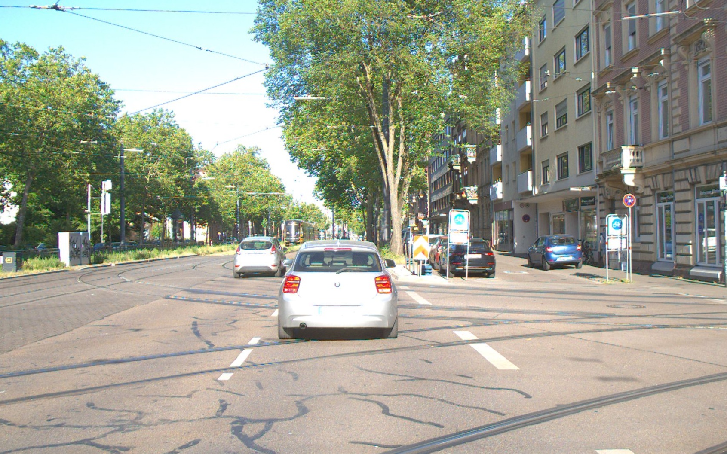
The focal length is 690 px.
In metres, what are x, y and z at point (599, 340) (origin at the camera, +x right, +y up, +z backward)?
(3.34, -1.54, -9.79)

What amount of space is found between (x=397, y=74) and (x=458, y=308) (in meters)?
23.7

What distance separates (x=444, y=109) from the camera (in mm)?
38116

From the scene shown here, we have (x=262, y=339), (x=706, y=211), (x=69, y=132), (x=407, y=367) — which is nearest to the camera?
(x=407, y=367)

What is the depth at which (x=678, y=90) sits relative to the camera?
2403 cm

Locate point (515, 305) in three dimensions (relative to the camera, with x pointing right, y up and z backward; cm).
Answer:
(321, -158, -1464)

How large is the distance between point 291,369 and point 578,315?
22.8 feet

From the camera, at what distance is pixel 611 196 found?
103 feet

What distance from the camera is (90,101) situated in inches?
2182

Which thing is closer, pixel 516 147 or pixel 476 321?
pixel 476 321

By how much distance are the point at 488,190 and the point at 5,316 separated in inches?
1931

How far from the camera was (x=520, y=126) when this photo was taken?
157 ft

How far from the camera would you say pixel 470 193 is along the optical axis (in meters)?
64.6

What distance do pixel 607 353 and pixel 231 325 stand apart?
6.07m

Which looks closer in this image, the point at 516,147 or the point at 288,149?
the point at 516,147

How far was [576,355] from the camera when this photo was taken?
8684 mm

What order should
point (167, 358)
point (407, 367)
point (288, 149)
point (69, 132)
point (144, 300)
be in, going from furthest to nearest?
point (288, 149), point (69, 132), point (144, 300), point (167, 358), point (407, 367)

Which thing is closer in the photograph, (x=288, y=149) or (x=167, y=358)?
(x=167, y=358)

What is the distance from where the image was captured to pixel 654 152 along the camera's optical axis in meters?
26.4

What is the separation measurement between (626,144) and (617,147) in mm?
1578

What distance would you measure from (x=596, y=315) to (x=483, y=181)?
49.2 m

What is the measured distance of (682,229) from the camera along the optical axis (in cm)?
2394

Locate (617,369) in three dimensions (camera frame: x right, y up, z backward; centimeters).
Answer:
(283, -151, -771)
